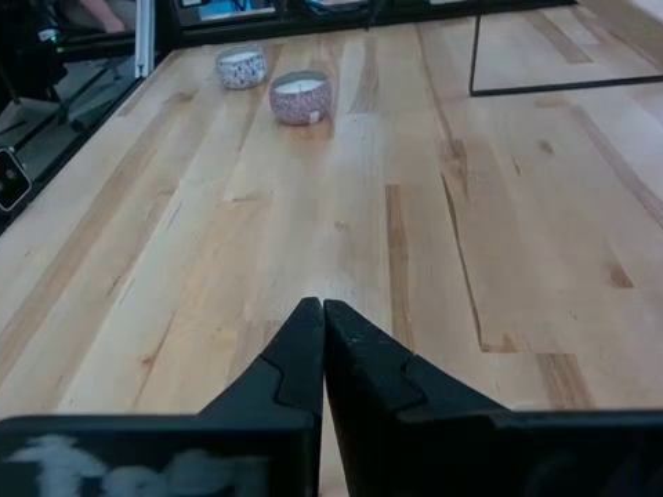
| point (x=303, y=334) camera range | 8.4cm |
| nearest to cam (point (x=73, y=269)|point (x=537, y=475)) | Point (x=537, y=475) |
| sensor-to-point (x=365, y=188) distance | 35.8cm |
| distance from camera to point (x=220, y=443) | 3.3cm |
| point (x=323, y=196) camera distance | 35.5cm |
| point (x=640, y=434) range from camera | 3.7cm |
